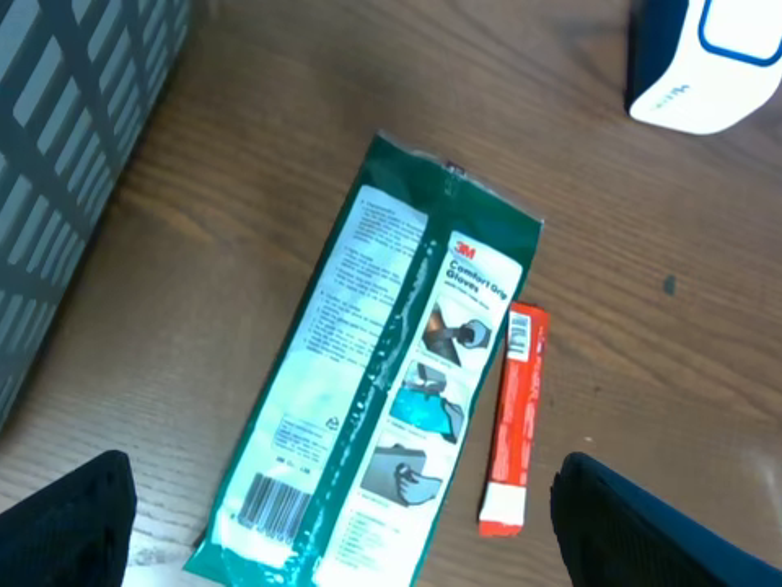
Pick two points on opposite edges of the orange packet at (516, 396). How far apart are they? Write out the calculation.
Real span ~ 15.6 cm
Edge pixels: (499, 536), (528, 306)
Span in pixels = sqrt((528 - 499)**2 + (536 - 306)**2) = 232 px
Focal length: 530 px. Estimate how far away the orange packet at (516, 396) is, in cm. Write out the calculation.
Distance = focal length * real span / span in pixels = 530 * 15.6 / 232 = 35.6 cm
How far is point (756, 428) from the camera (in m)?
0.408
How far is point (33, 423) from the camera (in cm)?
30.6
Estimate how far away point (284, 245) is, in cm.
34.9
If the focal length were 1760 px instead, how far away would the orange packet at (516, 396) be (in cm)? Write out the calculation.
Distance = focal length * real span / span in pixels = 1760 * 15.6 / 232 = 118.3 cm
